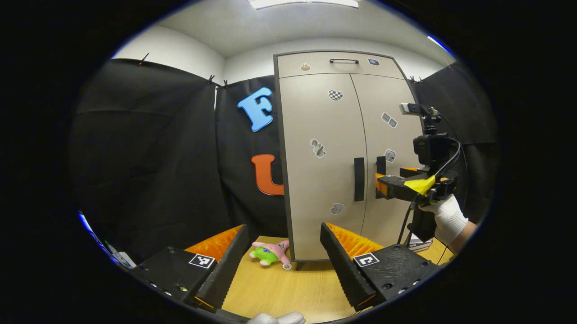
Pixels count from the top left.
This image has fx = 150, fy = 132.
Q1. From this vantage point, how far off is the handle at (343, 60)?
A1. 36 centimetres

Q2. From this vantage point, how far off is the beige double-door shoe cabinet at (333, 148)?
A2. 40 centimetres

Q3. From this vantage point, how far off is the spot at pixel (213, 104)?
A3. 80 centimetres

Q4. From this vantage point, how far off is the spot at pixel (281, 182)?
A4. 85 centimetres

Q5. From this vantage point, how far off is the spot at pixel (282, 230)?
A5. 88 centimetres

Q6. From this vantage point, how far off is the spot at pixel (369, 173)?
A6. 39 centimetres

